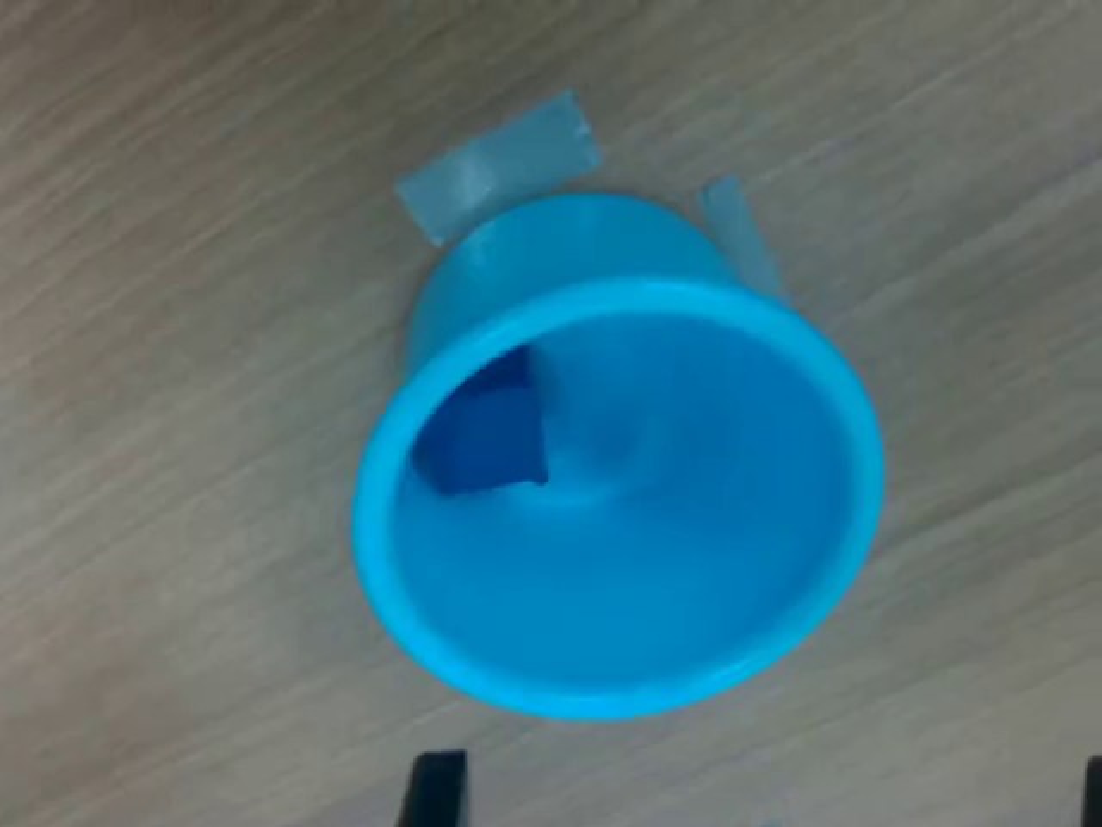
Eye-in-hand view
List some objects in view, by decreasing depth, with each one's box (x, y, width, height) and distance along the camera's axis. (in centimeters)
blue plastic cup: [353, 195, 530, 523]; 25.3 cm
clear tape piece: [699, 176, 90, 127]; 24.7 cm
clear tape piece: [396, 91, 205, 154]; 23.5 cm
dark blue cube: [413, 348, 135, 146]; 23.4 cm

